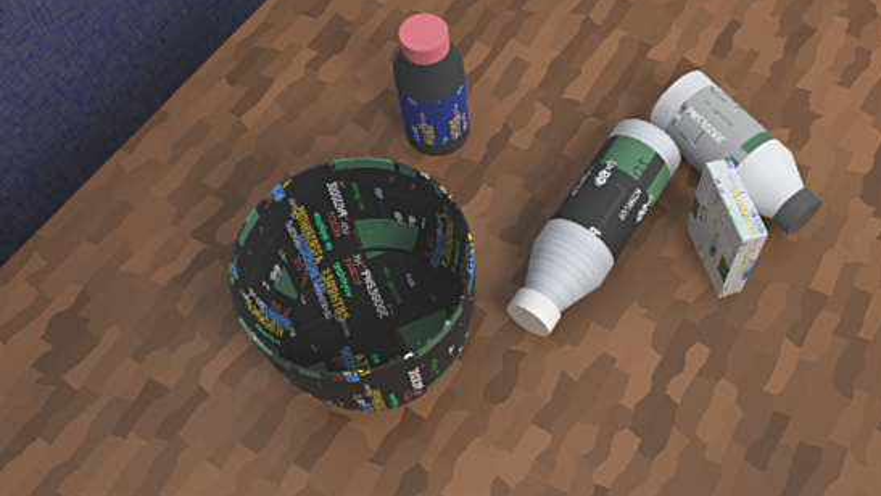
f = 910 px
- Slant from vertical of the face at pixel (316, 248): 12 deg
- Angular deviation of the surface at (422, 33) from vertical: 90 deg
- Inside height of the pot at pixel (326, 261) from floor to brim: 0.09 metres
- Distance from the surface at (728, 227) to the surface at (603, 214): 0.08 metres
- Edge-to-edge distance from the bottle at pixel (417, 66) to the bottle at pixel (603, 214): 0.09 metres
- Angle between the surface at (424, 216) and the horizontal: 85 deg
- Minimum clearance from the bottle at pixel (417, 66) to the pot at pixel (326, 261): 0.07 metres
